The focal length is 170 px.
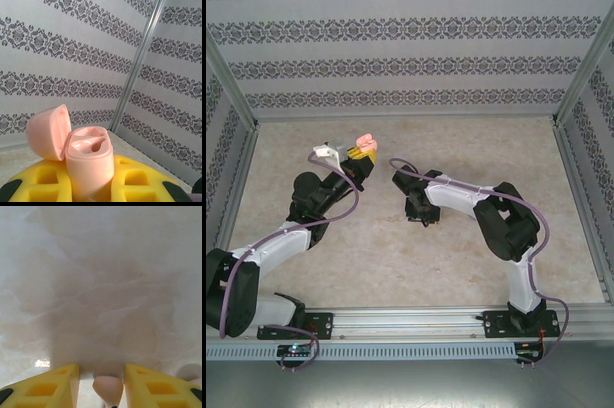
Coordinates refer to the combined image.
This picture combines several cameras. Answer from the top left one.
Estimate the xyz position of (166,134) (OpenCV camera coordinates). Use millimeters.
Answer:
(296, 153, 762)

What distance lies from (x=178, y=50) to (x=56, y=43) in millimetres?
524

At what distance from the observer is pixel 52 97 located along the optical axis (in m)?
0.579

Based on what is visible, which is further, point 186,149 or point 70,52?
point 186,149

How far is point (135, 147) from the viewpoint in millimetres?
861

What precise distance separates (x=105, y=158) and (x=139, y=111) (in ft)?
2.663

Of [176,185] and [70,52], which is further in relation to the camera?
[70,52]

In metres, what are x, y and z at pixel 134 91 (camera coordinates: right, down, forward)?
(0.171, -0.047, 0.868)

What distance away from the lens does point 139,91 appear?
0.849 meters

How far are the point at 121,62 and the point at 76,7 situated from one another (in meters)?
0.342

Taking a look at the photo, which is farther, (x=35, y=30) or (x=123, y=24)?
(x=123, y=24)

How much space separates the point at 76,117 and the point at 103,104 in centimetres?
16.7

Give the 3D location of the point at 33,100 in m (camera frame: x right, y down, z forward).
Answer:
(-0.222, -0.001, 0.530)

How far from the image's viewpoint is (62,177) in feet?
0.208

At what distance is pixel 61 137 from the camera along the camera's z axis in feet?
0.244

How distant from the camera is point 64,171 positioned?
2.67 inches

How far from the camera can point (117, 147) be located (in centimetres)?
73.2

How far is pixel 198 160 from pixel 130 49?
556 millimetres

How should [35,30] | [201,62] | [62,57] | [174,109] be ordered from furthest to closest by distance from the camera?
[174,109] > [201,62] > [62,57] > [35,30]

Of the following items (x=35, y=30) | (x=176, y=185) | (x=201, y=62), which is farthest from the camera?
(x=201, y=62)

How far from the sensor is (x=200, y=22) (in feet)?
2.224

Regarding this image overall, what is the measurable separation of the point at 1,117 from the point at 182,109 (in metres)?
0.688

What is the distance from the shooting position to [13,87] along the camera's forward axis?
46.7cm
